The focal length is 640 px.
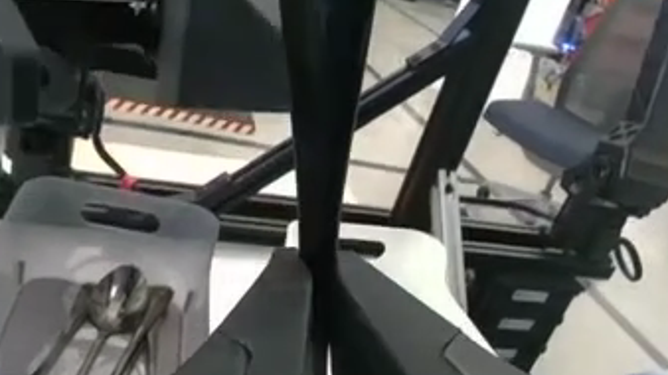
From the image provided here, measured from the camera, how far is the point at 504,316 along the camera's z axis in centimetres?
71.8

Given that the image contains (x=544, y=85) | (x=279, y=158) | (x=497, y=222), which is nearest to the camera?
(x=279, y=158)

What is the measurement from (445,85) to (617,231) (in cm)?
29.6

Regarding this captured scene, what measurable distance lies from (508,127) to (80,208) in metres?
2.202

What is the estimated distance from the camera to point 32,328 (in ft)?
1.332

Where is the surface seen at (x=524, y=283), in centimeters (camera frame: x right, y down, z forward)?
(19.9, 10.1, 70.8)

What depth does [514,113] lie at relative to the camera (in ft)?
8.316

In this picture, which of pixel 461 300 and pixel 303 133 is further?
pixel 461 300

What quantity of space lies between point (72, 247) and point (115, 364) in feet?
0.340

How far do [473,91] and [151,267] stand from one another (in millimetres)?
317

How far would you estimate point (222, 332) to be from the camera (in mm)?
74

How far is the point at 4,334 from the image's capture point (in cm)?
39.5

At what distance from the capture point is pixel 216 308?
490 mm

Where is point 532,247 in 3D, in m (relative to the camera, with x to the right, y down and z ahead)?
(0.215, 0.066, 0.735)

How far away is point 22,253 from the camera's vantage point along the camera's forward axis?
0.428m

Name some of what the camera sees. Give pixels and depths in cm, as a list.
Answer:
- black spoon (319, 40): 8.5 cm

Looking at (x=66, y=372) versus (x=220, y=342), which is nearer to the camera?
(x=220, y=342)

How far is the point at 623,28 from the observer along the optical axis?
286.1 centimetres
